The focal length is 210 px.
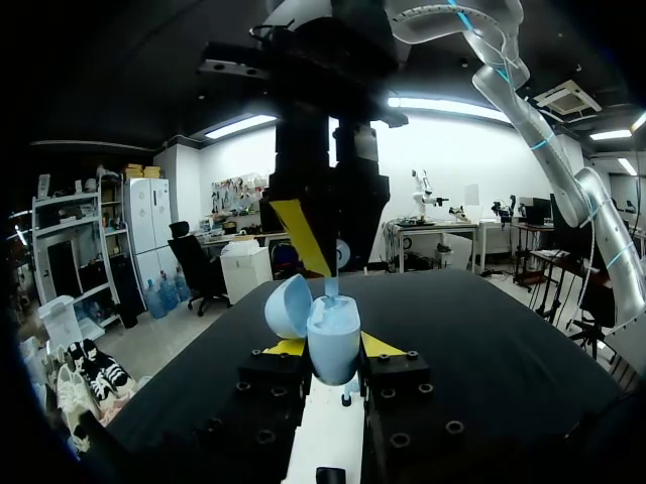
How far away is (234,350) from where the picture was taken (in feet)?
1.019

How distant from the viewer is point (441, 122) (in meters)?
2.636

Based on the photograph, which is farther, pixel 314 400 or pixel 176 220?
pixel 176 220

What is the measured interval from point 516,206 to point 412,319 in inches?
141.64

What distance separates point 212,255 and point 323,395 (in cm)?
364.2

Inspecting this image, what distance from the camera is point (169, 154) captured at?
8.243 ft

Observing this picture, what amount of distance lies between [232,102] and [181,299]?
3094 millimetres

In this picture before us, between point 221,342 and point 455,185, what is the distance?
338.7 cm

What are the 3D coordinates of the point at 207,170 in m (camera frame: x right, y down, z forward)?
(-2.395, -1.528, 3.166)

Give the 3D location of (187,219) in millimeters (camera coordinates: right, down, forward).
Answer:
(-2535, -585, 2904)

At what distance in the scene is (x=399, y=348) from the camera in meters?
0.297

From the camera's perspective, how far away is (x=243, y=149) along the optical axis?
3.046 metres

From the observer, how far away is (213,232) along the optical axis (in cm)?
291.5

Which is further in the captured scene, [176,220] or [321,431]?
[176,220]

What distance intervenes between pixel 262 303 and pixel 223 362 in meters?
0.244

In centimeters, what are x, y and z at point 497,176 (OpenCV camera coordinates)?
(264.6, -128.3, 264.2)

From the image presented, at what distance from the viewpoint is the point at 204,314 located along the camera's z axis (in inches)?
81.84

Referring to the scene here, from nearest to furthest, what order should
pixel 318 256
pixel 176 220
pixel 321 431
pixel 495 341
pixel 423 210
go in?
pixel 318 256 < pixel 321 431 < pixel 495 341 < pixel 423 210 < pixel 176 220

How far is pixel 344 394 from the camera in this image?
19.4 centimetres

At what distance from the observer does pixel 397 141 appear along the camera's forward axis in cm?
278.9

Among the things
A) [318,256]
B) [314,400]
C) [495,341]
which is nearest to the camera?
[318,256]

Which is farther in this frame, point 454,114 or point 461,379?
point 454,114

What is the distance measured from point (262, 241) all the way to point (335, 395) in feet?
9.028
